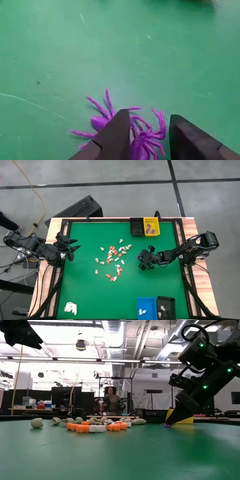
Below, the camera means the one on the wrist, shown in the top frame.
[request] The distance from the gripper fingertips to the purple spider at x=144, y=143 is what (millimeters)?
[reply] 9 mm.
